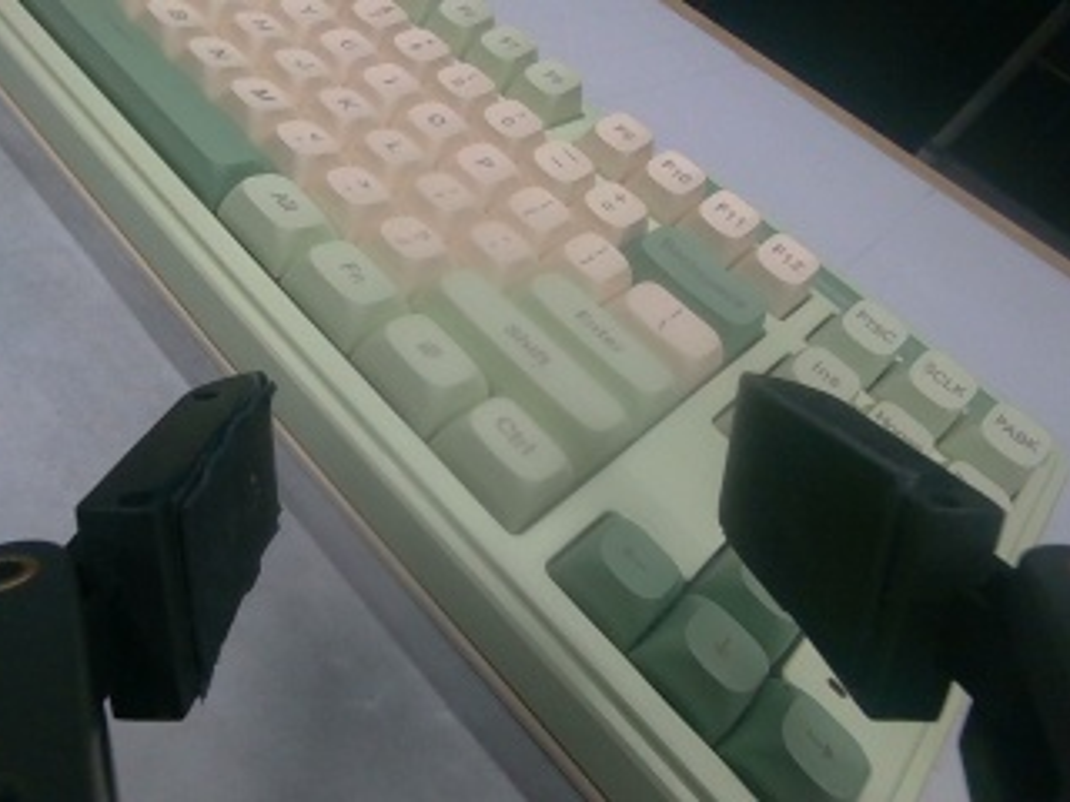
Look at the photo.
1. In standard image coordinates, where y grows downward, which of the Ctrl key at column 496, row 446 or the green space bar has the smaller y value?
the green space bar
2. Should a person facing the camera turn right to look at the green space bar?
yes
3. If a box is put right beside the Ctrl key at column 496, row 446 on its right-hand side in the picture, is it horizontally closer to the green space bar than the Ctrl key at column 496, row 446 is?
no
